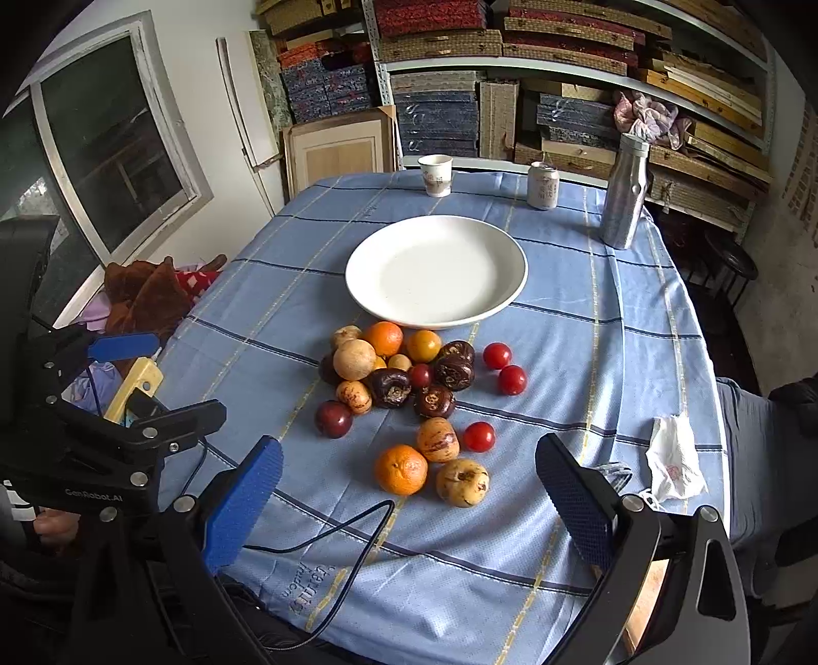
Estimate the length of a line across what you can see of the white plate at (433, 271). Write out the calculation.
Real size ≈ 25.5 cm
Opposite edges: (346, 284), (526, 259)
Apparent size = √((526 - 346)² + (284 - 259)²) = 182 px
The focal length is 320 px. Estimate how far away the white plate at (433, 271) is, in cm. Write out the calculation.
Distance from the camera = focal length · real size / apparent size = 320 · 25.5 / 182 = 44.8 cm
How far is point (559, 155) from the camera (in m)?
1.097
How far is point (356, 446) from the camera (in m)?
0.316
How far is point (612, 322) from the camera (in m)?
0.357
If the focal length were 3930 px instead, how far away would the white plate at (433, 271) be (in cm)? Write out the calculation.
Distance from the camera = focal length · real size / apparent size = 3930 · 25.5 / 182 = 550.6 cm
